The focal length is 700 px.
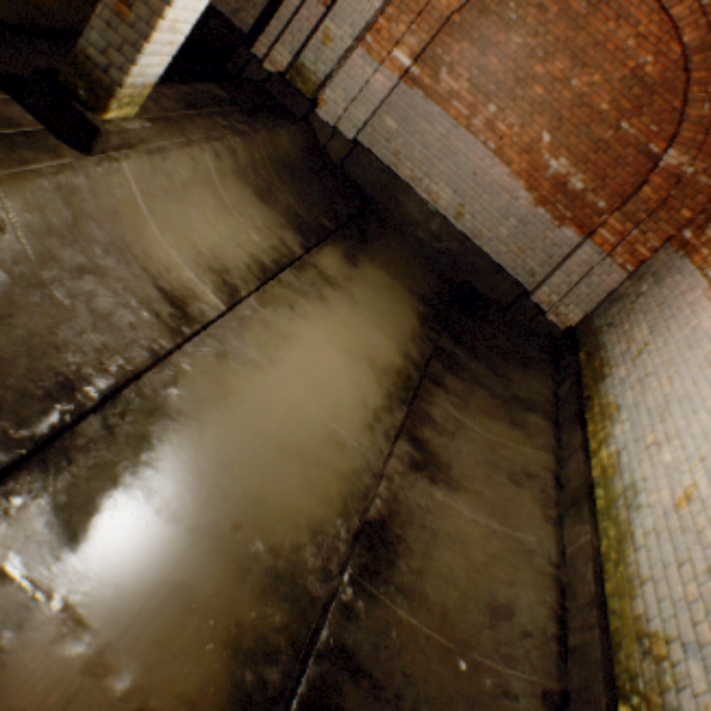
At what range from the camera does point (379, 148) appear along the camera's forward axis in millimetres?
9322

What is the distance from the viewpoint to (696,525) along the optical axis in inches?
172

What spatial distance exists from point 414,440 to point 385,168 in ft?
16.0

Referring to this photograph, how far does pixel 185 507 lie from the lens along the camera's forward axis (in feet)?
12.7

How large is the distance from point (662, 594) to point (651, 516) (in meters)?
0.72

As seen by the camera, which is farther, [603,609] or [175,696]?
[603,609]

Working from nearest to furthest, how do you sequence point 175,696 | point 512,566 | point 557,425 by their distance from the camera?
point 175,696
point 512,566
point 557,425

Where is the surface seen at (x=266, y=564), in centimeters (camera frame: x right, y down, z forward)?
(-49, 112, 397)

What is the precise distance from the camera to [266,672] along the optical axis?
3523mm

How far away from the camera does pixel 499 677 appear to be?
4093 mm

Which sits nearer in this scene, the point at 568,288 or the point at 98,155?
the point at 98,155

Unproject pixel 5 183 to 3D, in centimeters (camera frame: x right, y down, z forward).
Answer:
(-201, -99, 390)

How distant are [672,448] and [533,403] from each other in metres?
2.12

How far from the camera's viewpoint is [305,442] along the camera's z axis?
4.94 meters

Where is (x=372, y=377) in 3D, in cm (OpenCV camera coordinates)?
(15, 17, 623)

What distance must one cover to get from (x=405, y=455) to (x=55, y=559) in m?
2.82

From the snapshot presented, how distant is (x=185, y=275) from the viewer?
5.11 meters

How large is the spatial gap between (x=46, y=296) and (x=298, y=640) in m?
2.32

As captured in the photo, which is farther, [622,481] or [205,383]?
[622,481]

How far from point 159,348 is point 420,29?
6017 millimetres

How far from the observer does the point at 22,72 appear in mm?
5367

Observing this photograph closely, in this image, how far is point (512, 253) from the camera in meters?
9.41

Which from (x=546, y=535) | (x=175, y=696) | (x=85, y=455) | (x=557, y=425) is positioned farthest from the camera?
(x=557, y=425)
